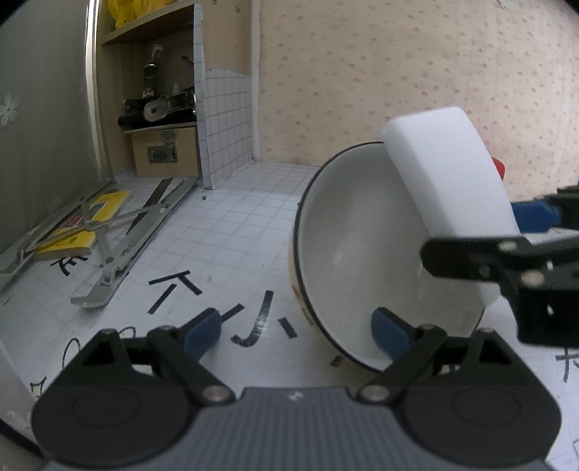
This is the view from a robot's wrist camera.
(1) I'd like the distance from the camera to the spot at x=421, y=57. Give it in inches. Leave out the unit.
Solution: 11.0
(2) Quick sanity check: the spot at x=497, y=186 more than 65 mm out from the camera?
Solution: yes
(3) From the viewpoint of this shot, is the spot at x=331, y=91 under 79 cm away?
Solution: yes
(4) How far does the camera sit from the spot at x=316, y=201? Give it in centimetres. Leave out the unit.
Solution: 11.5
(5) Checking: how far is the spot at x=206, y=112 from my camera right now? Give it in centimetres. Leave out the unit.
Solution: 28.6
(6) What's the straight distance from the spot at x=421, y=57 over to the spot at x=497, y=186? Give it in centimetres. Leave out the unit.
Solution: 30.1
